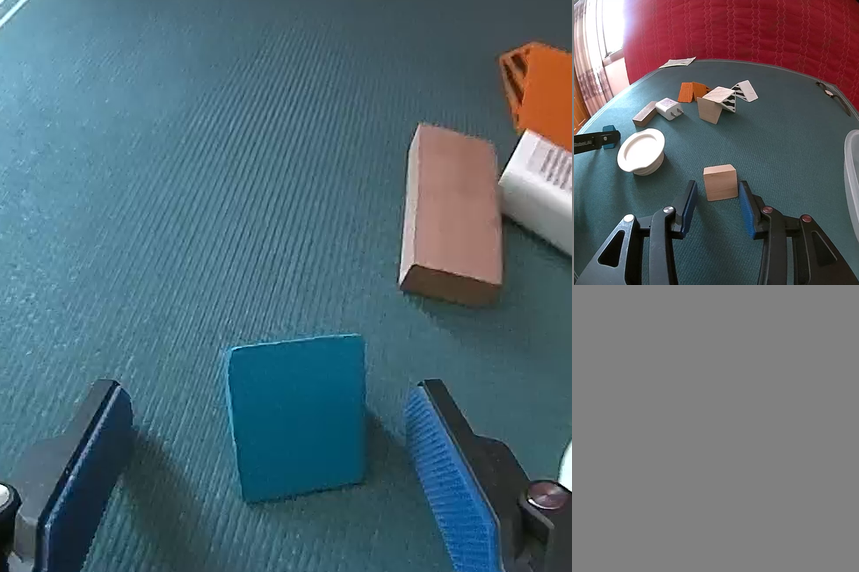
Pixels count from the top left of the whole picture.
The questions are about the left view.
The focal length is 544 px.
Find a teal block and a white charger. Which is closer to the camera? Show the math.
Teal block: pixel (296, 416), depth: about 11.1 cm
White charger: pixel (564, 201), depth: about 15.0 cm
Depths: 11.1 < 15.0
Closer to the camera: teal block
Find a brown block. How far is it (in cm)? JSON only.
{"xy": [450, 214], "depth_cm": 15.0}
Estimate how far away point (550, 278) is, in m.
0.157
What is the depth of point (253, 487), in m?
0.112
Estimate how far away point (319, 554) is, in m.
0.107
